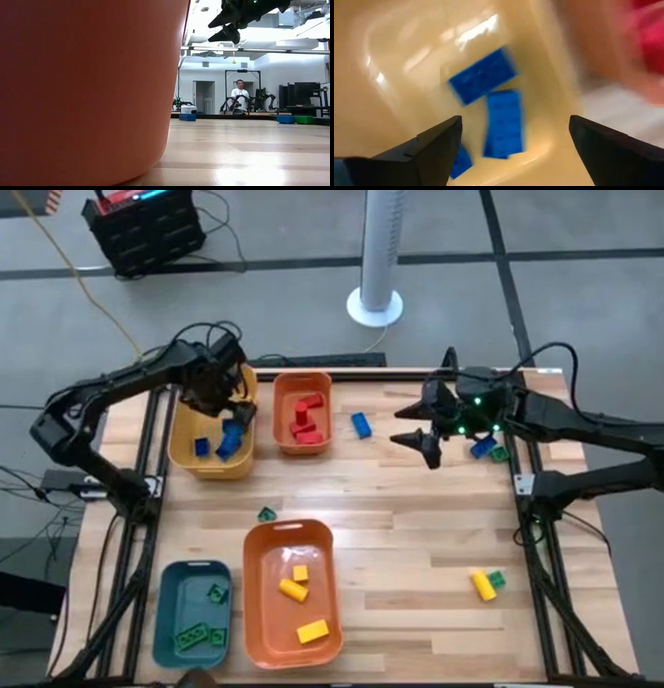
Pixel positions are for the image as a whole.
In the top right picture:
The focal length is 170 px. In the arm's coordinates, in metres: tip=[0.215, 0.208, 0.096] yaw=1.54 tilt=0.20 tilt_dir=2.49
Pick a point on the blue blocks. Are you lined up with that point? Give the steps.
Blue blocks: at (503, 122)
Where the gripper would land: (505, 104)
Gap right in the image ≈ -0.001 m
Gap up in the image ≈ -0.018 m
Image right, in the arm's axes = (cos(yaw), sin(yaw)) = (cos(1.54), sin(1.54)) = (0.031, 1.000)
Image up, in the arm's axes = (-sin(yaw), cos(yaw)) = (-1.000, 0.031)
Move = gap right * image right + gap up * image up = -0.001 * (0.031, 1.000) + (-0.018) * (-1.000, 0.031) = (0.018, -0.002) m
Goal = tip + move = (0.215, 0.208) + (0.018, -0.002) = (0.233, 0.206) m
Length of the move = sqrt(0.018^2 + (-0.002)^2) = 0.018 m
Lined up (within 0.02 m)? 0.018 < 0.02, so yes
